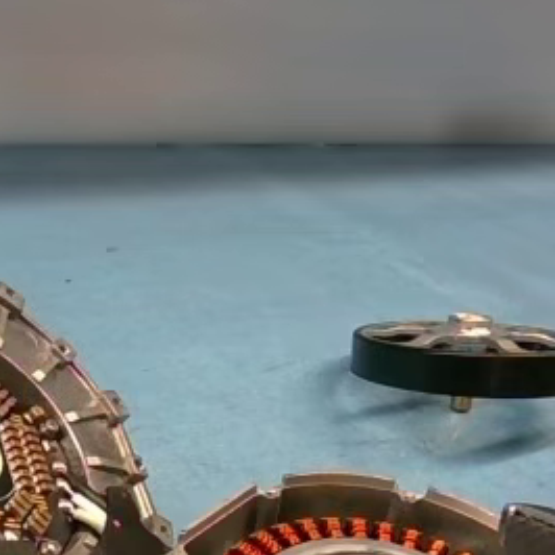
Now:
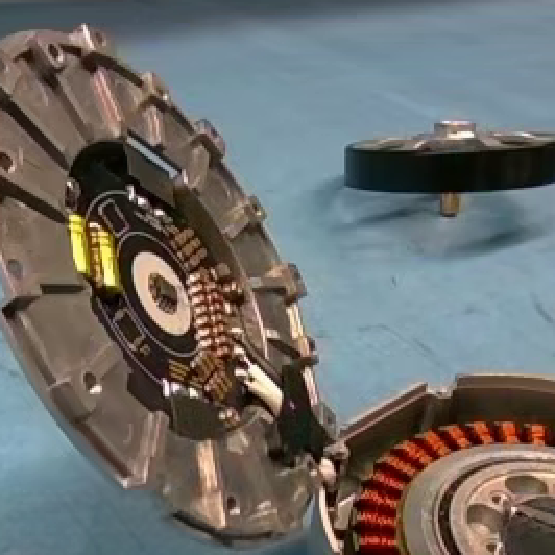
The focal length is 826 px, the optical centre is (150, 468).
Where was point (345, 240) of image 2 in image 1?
[347, 434]
